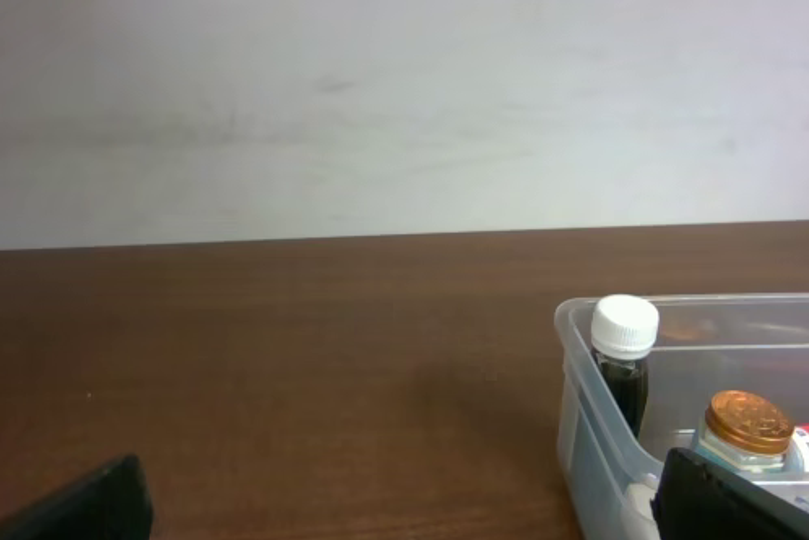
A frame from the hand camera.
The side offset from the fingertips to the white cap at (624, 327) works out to 4 inches to the right.
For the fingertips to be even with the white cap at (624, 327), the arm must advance 6 inches.
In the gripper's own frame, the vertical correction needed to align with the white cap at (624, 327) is 2 inches down.
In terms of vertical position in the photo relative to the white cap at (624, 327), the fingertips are further down.
